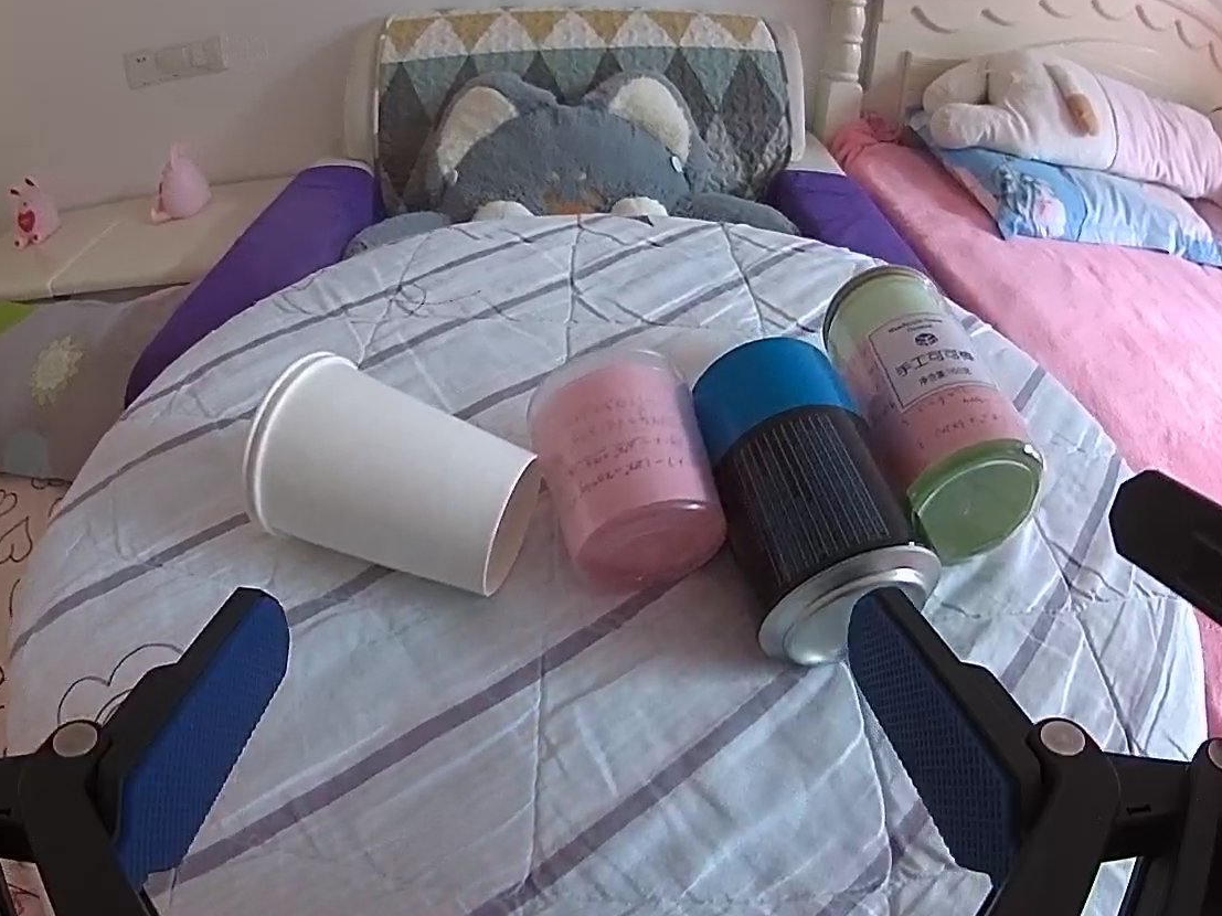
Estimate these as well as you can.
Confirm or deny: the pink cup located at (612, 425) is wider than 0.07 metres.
no
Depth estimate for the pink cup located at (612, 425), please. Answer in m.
Depth: 0.235 metres.
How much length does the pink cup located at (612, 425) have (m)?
I'd guess 0.086 metres.
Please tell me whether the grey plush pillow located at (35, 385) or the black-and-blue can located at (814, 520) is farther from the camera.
The more distant is the grey plush pillow.
